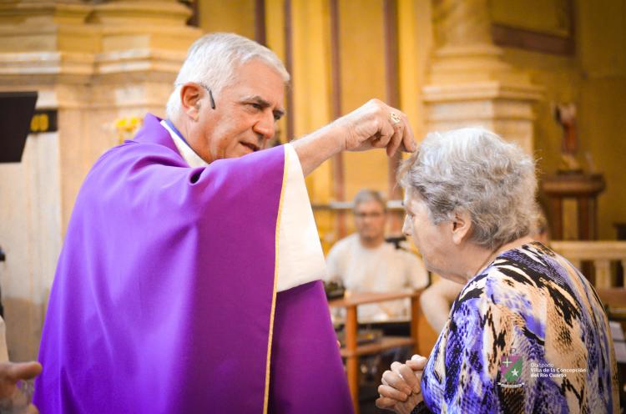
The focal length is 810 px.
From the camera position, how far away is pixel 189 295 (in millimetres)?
1802

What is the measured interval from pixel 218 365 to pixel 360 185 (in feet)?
21.1

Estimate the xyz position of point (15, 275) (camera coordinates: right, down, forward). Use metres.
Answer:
(-2.01, 0.47, 5.50)

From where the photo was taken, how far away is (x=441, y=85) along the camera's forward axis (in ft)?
25.1

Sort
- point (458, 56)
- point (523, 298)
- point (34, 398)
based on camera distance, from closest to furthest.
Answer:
1. point (523, 298)
2. point (34, 398)
3. point (458, 56)

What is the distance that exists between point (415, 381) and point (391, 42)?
6396 millimetres

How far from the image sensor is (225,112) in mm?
2264

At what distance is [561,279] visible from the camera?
1894mm

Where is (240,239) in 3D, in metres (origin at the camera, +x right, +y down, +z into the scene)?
(-0.17, 0.07, 1.86)

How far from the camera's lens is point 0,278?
5.54 m

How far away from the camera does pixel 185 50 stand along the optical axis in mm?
5883

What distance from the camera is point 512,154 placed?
79.4 inches

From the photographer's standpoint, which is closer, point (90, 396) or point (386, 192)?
point (90, 396)

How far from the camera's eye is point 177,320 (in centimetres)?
181

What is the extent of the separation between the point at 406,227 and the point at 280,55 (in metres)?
6.00

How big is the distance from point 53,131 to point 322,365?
13.2ft

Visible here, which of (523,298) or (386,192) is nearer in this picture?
(523,298)

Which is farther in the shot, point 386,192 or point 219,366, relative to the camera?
point 386,192

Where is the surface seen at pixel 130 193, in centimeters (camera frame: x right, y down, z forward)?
(-43, -3, 193)

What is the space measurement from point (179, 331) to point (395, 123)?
745 mm

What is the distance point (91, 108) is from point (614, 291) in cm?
367

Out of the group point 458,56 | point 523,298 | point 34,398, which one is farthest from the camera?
point 458,56

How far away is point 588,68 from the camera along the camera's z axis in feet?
34.2
